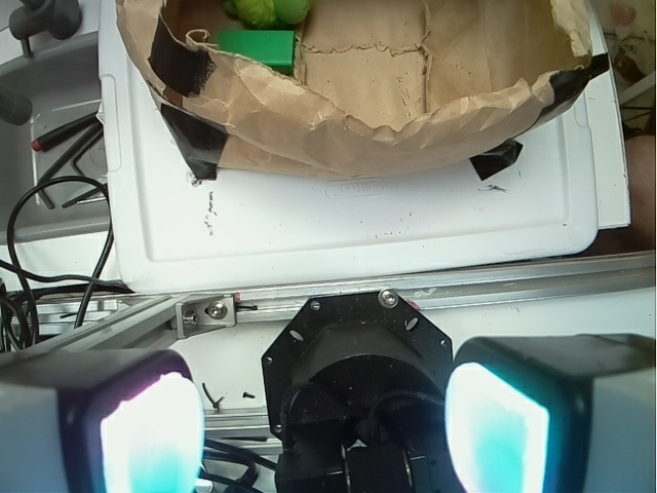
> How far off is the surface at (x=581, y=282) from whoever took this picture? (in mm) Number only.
272
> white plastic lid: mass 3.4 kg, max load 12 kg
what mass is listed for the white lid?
3.4 kg
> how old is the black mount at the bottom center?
Can't tell its age from the photo.
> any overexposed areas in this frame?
Yes, the glowing gripper tips at the bottom
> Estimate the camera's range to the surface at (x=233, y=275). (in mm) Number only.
279
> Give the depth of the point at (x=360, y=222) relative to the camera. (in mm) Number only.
277
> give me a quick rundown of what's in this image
A wrist-camera view of a robot workspace, with an open brown paper container holding green items taped onto a white plastic lid or tray, plus metal rails, a black mount, cables and hand tools around it.
